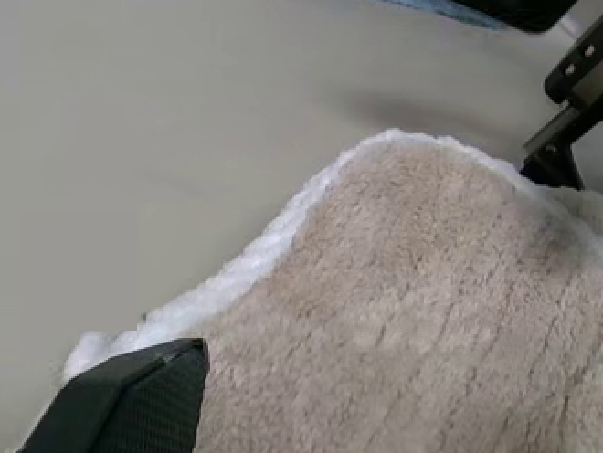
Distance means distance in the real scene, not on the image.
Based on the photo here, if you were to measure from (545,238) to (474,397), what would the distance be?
0.07 metres

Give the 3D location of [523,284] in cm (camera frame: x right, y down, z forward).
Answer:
(5.5, 1.4, 17.5)

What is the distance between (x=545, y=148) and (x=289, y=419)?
0.479ft

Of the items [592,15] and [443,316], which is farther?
[592,15]

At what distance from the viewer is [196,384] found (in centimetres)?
9.9

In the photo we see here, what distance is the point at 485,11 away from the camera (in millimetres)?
241

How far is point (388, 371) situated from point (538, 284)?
52 millimetres

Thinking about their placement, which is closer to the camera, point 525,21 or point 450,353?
point 450,353

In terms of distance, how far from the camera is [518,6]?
0.23 meters

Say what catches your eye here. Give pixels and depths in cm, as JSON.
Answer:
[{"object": "cloth", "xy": [483, 413], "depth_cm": 14.1}]

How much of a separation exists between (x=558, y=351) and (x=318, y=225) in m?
0.07

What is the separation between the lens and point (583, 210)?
0.684 ft

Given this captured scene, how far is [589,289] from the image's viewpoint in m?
0.18

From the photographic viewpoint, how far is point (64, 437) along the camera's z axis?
0.07 meters

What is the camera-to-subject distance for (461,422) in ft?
0.45

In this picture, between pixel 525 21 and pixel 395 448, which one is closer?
pixel 395 448

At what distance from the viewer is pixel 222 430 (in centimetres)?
13.2

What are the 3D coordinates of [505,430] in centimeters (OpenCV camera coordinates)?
(4.0, 4.1, 13.7)
